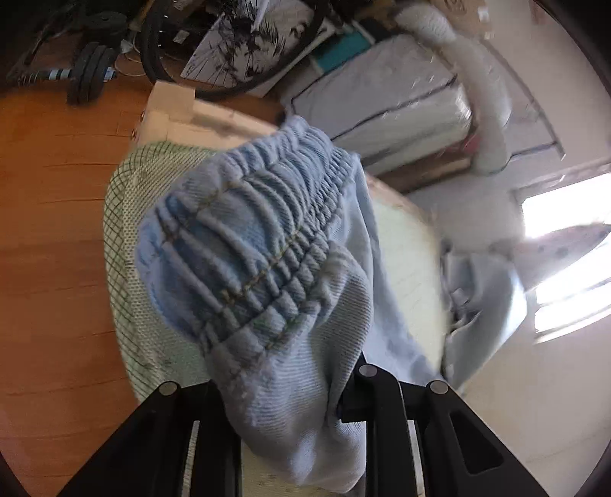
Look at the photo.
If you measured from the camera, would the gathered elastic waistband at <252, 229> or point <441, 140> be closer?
the gathered elastic waistband at <252, 229>
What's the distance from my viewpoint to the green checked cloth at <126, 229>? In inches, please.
roughly 4.4 in
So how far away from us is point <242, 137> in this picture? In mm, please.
roughly 208 mm
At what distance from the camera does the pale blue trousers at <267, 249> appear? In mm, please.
roughly 71 mm
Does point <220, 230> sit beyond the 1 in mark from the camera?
yes
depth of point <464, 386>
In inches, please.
roughly 28.8 in
